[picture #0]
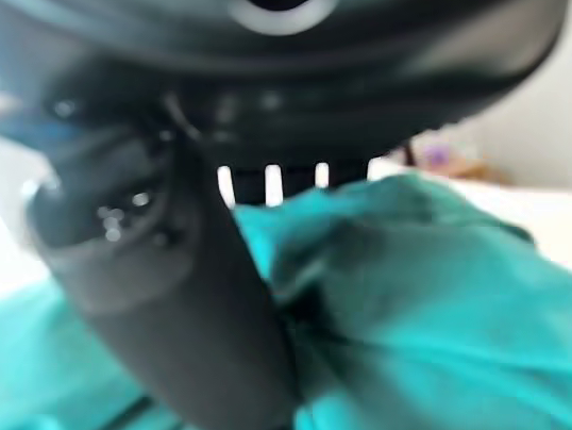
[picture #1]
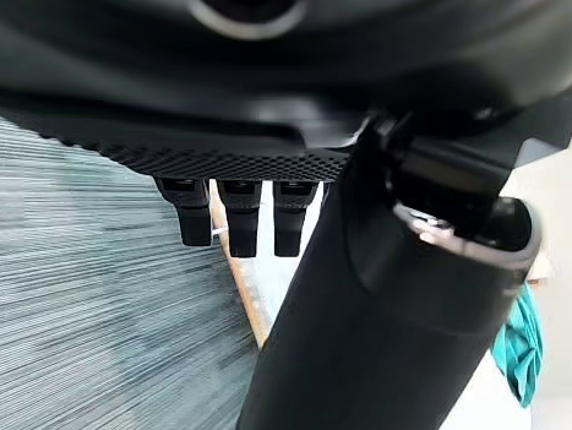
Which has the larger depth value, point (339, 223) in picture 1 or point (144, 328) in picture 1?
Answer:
point (144, 328) in picture 1
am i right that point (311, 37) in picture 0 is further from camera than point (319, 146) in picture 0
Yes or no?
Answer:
no
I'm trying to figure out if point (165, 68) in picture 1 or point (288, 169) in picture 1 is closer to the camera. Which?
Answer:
point (165, 68) in picture 1
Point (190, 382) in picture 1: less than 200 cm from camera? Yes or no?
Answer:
yes
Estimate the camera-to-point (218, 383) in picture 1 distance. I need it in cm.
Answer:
roughly 88.1 cm
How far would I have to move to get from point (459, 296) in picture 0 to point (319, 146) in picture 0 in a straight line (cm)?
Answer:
roughly 5.8 cm
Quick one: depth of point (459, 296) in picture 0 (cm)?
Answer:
roughly 8.9 cm
